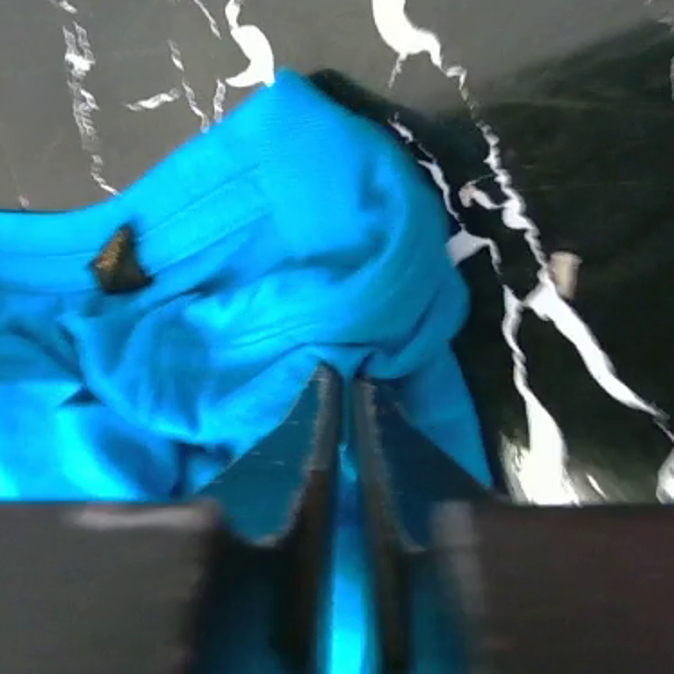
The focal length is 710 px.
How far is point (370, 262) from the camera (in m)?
0.133
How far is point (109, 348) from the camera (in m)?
0.162
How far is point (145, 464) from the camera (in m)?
0.158
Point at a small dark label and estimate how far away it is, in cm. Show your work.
Position in the image: (119, 274)
Opposite edges: (108, 240), (128, 291)
Size in the image = √((128 - 108)² + (291 - 240)²) = 55 px
Actual size ≈ 1.3 cm
Distance from the camera = focal length × actual size / size in the image = 710 × 1.3 / 55 = 16.8 cm
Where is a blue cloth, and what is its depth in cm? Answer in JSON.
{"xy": [292, 231], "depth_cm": 14.4}
